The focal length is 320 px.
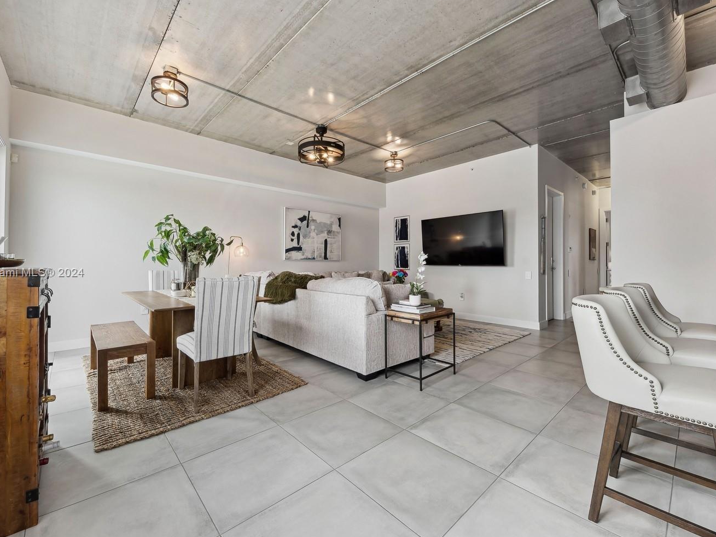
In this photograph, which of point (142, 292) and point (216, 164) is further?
point (216, 164)

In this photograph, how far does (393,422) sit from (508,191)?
499cm

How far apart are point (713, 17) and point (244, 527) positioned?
4.76m

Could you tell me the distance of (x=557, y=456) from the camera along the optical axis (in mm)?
1842

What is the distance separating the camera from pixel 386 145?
18.2 feet

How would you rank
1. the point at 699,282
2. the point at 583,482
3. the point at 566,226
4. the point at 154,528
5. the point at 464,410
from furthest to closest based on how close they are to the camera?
the point at 566,226
the point at 699,282
the point at 464,410
the point at 583,482
the point at 154,528

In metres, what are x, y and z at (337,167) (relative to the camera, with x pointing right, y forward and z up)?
(-0.45, 6.72, 2.11)

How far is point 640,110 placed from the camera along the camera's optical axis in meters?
3.62

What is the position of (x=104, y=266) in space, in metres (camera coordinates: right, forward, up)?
(-3.41, 4.17, 0.03)

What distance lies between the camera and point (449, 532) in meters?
1.31

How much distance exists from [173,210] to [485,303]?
5612 mm

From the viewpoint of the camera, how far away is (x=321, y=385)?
287 cm

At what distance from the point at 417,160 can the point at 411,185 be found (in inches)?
44.7

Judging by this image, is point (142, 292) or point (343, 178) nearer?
point (142, 292)

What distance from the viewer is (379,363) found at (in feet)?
10.1

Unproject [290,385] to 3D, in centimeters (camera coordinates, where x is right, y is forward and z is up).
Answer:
(-61, 282, -105)

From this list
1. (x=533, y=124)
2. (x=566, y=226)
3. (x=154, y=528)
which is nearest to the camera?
(x=154, y=528)

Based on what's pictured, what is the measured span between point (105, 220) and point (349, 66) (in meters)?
3.71

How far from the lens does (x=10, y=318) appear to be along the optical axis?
1.26 metres

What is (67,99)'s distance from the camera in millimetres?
3833

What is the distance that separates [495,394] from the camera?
269 centimetres

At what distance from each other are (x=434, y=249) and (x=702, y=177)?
157 inches

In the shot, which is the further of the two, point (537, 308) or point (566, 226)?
point (566, 226)
